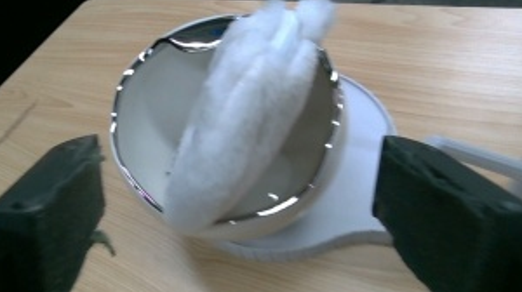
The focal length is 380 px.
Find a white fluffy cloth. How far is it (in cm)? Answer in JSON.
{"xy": [256, 89], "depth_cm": 14.2}
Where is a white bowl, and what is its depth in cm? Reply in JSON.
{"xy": [159, 87], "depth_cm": 24.5}
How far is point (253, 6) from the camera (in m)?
0.425
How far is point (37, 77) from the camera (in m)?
0.444
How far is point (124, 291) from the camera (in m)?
0.252
